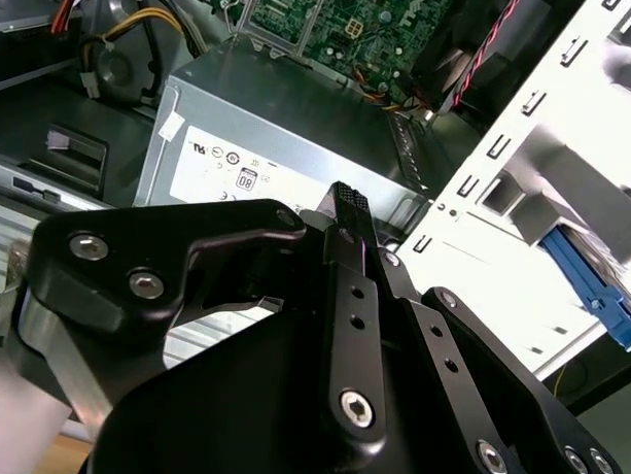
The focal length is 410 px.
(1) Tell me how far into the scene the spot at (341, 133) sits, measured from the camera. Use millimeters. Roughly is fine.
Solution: roughly 230 mm
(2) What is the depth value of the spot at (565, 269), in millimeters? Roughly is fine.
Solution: roughly 321 mm
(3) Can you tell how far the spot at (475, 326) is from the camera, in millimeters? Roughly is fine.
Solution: roughly 110 mm
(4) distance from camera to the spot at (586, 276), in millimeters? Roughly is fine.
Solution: roughly 302 mm
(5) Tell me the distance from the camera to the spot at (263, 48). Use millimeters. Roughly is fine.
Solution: roughly 289 mm
